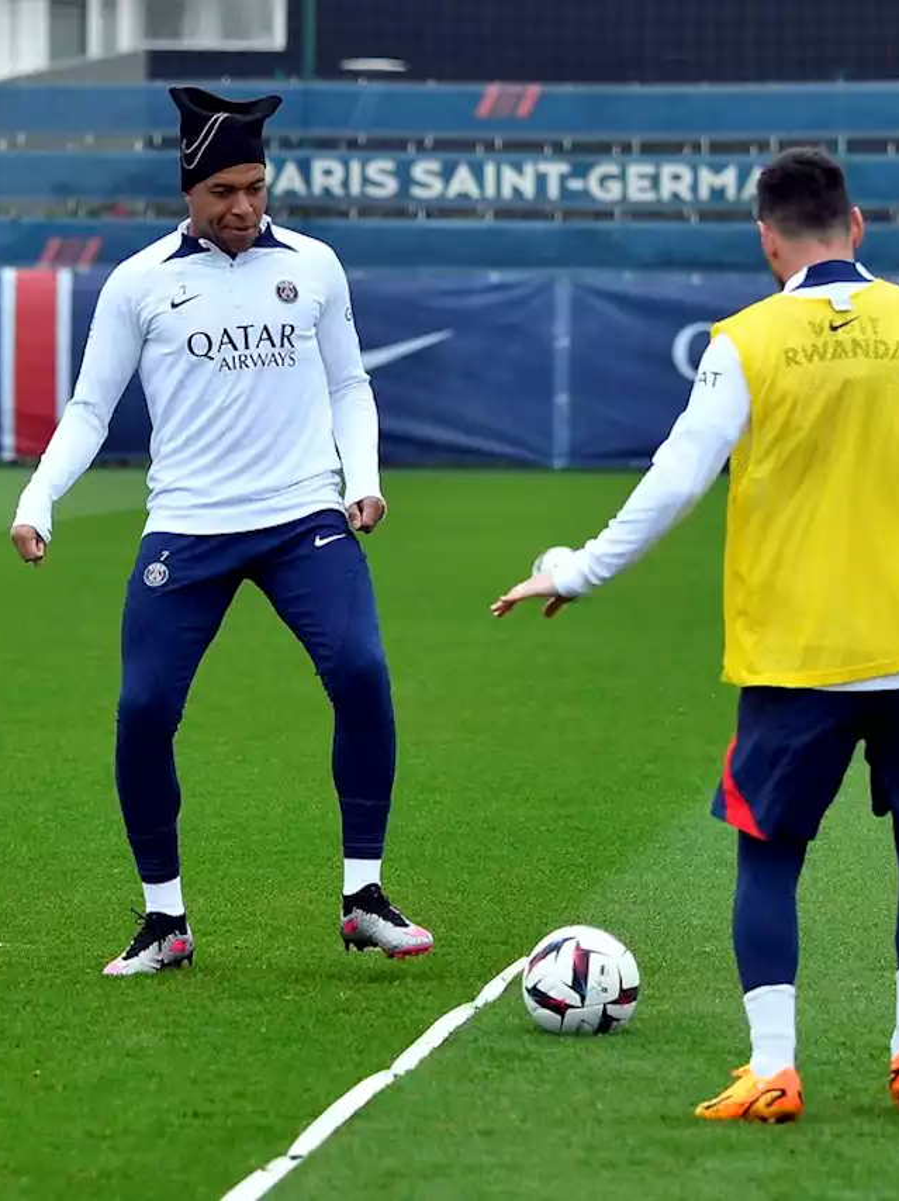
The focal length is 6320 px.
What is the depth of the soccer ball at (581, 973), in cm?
1292.2
